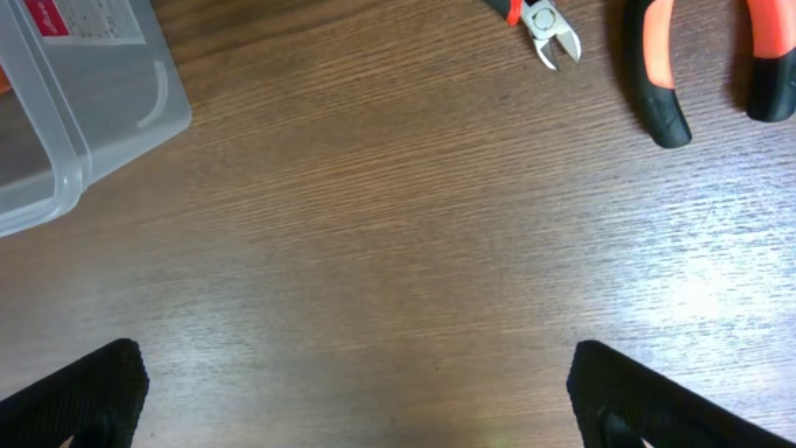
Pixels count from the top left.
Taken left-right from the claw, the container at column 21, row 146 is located 20.2 centimeters to the left.
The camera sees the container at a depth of 26.4 centimeters.
